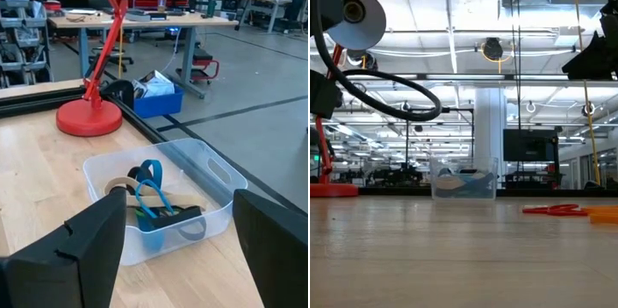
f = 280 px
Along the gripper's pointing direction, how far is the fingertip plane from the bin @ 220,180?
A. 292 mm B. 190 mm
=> A
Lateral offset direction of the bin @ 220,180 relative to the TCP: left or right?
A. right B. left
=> A
